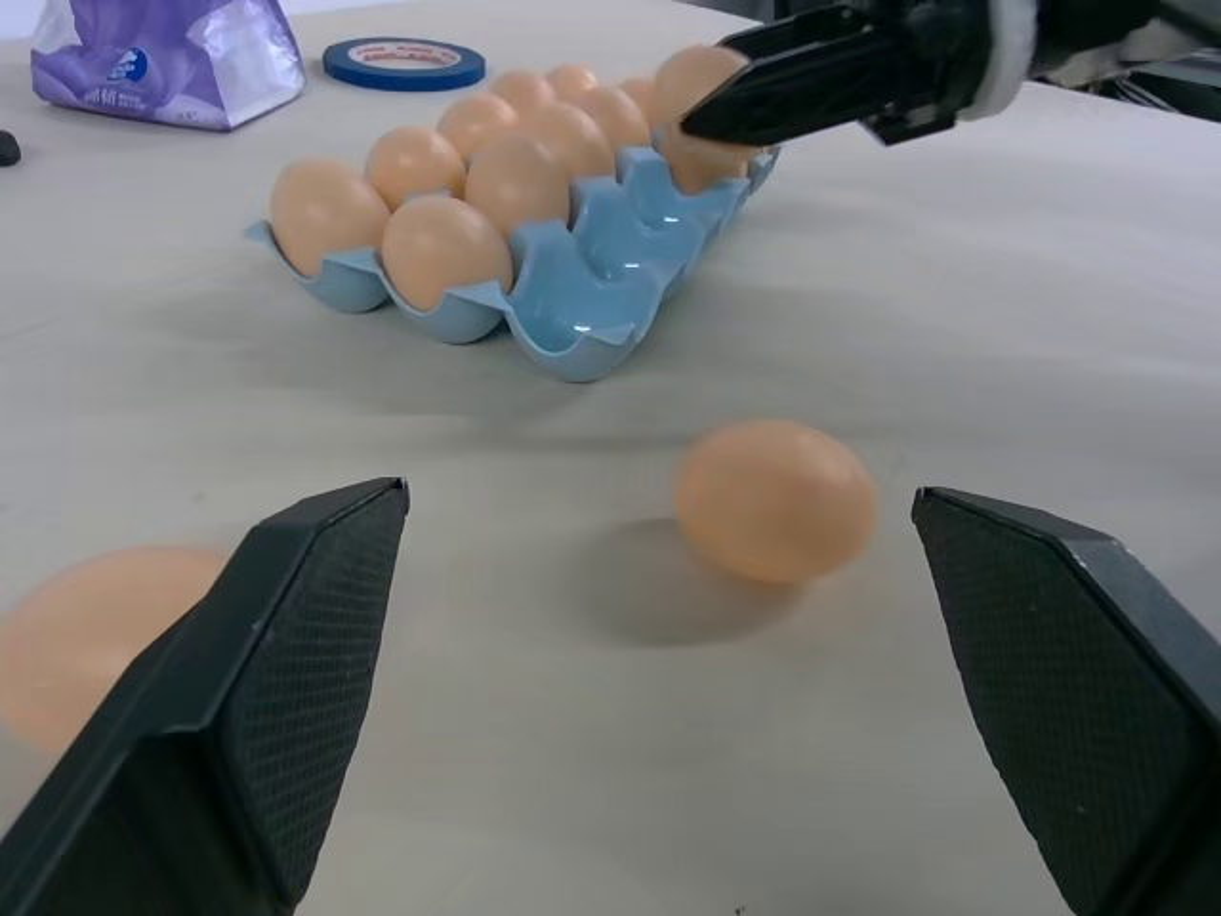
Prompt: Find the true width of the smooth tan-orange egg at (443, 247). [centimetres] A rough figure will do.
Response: I'd put it at 4 cm.

